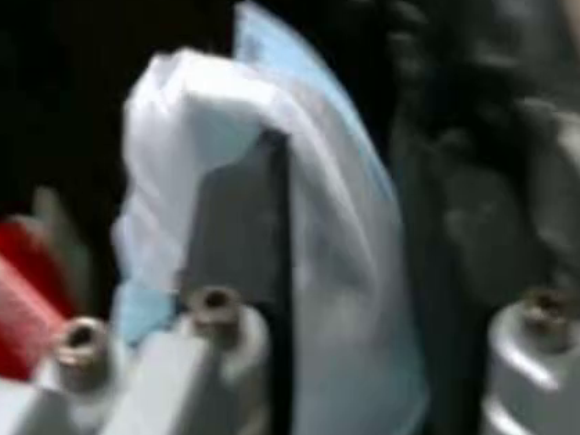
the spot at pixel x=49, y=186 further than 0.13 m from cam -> Yes
